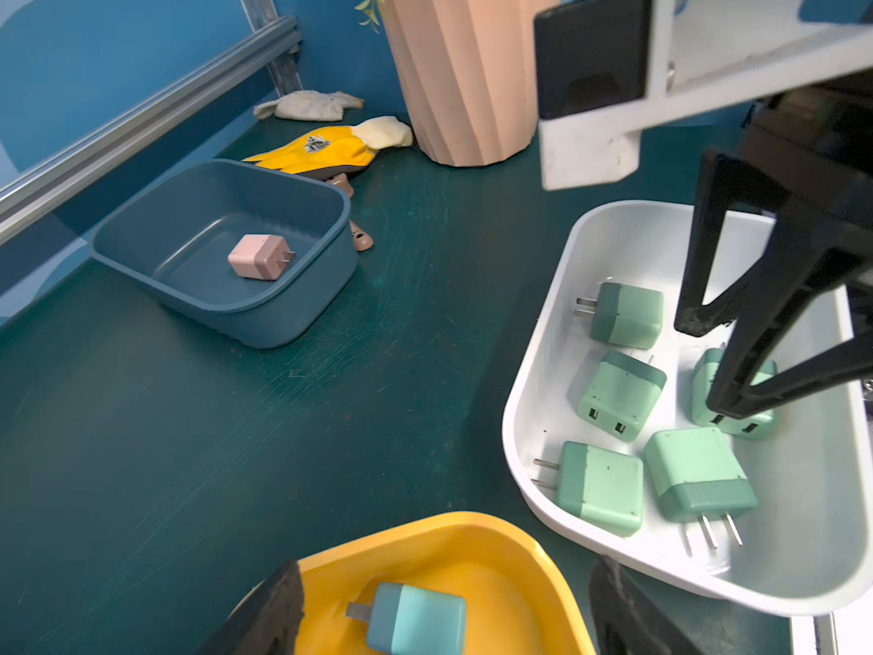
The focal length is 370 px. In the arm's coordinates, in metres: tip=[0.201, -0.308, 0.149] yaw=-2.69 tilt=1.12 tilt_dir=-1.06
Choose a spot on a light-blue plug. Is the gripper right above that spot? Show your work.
Light-blue plug: at (418, 617)
Where the gripper would land: (475, 600)
Gap right in the image ≈ -0.025 m
Gap up in the image ≈ -0.008 m
Image right, in the arm's axes = (cos(yaw), sin(yaw)) = (cos(-2.69), sin(-2.69)) = (-0.900, -0.436)
Image up, in the arm's axes = (-sin(yaw), cos(yaw)) = (0.436, -0.900)
Move = gap right · image right + gap up · image up = -0.025 · (-0.900, -0.436) + (-0.008) · (0.436, -0.900) = (0.019, 0.018) m
New position = tip + move = (0.201, -0.308) + (0.019, 0.018) = (0.220, -0.290) m
Length of the move = √(0.019² + 0.018²) = 0.026 m
Lined up (within 0.02 m)? 0.026 ≥ 0.02, so no
